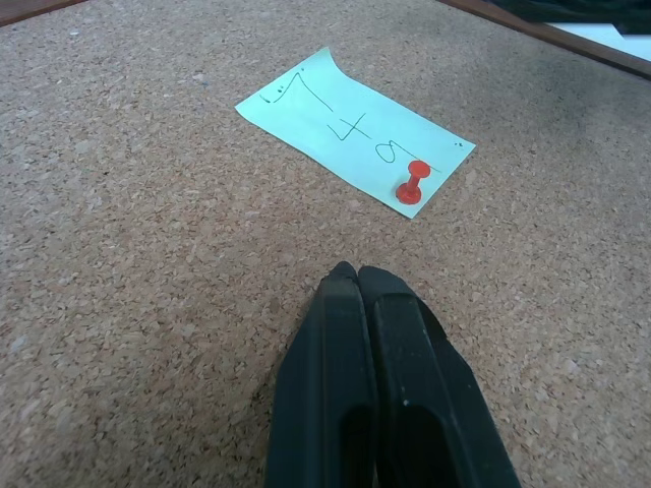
camera to the pushpin @ [412, 184] distance pls
[inches] -> roughly 4.9 inches
The green note @ [351, 128] is how far from the camera, in inches? -> roughly 5.8 inches
How far does pixel [73, 83] lie from the point of view of this shot, in inches? -> roughly 5.6 inches
